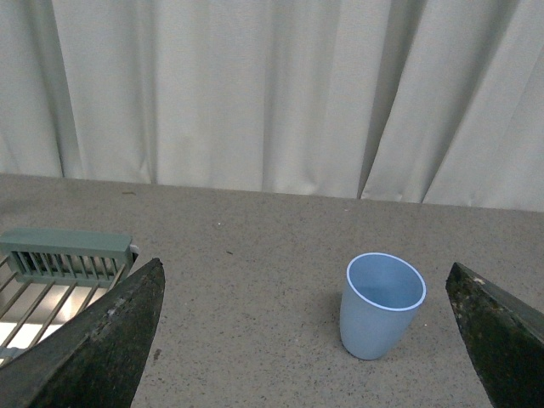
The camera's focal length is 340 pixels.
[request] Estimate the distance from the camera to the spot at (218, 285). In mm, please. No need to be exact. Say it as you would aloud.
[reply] four hundred fifty-four millimetres
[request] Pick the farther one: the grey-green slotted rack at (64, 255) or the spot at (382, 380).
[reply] the grey-green slotted rack at (64, 255)
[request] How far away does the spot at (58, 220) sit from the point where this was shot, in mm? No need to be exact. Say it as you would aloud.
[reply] five hundred fifty millimetres
